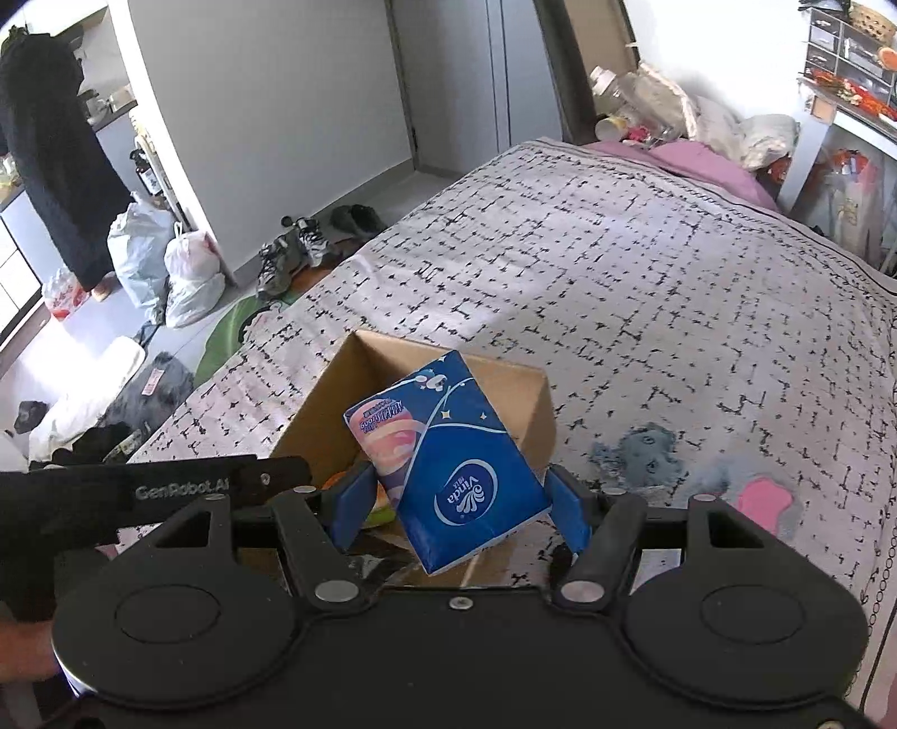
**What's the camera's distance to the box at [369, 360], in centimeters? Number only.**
33.1

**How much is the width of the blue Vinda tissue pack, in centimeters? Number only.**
4.3

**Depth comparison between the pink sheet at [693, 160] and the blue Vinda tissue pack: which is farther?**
pink sheet

